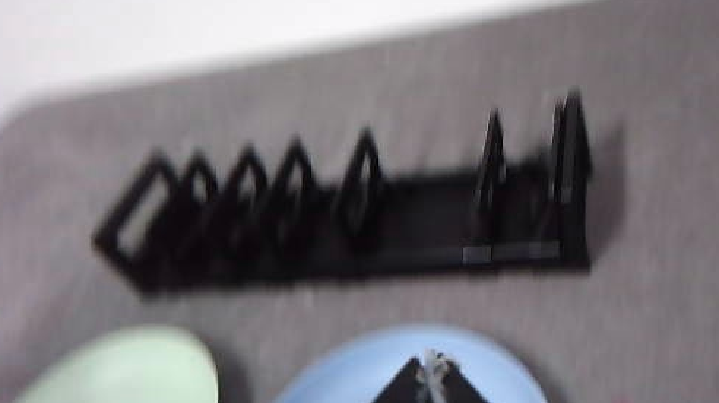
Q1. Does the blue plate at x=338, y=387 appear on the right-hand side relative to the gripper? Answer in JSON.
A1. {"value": false}

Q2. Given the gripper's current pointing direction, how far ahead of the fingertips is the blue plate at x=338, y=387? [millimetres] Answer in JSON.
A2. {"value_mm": 271}

